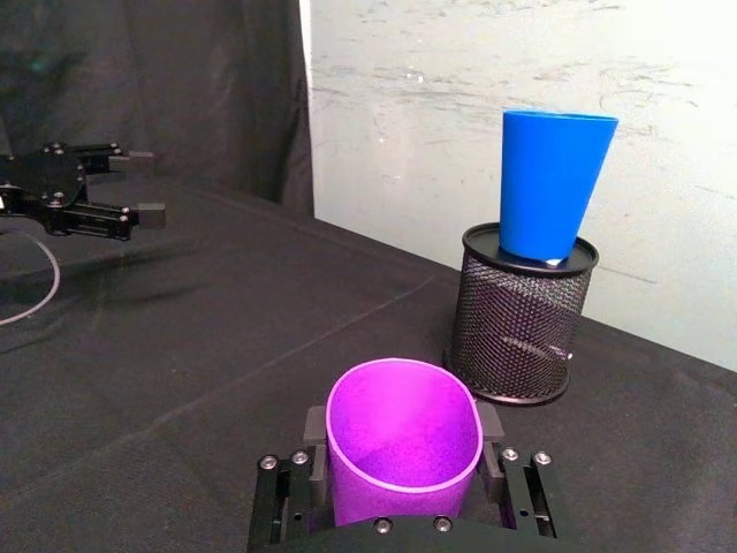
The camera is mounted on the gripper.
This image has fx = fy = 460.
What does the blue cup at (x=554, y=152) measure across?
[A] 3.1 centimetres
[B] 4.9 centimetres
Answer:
B
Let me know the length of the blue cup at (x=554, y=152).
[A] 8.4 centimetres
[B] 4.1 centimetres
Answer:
A
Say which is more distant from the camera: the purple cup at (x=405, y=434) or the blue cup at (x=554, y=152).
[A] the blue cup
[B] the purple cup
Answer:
A
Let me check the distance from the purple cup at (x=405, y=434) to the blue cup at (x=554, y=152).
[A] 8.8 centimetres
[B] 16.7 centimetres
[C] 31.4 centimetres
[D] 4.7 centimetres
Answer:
B
